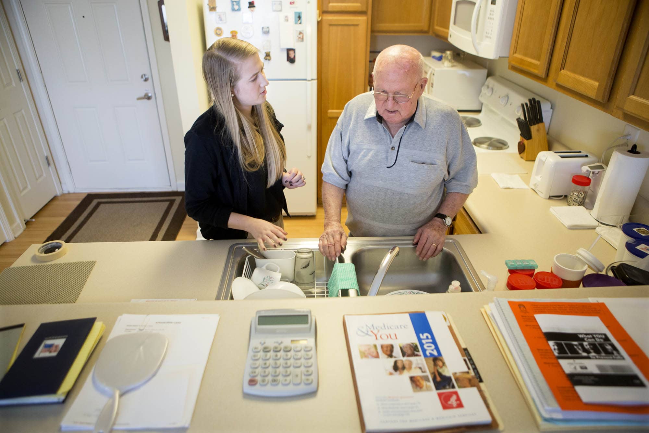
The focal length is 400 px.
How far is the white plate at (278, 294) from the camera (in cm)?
105.8
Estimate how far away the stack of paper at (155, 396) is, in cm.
73.0
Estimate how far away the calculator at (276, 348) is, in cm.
77.4
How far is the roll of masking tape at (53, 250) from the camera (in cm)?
132.0
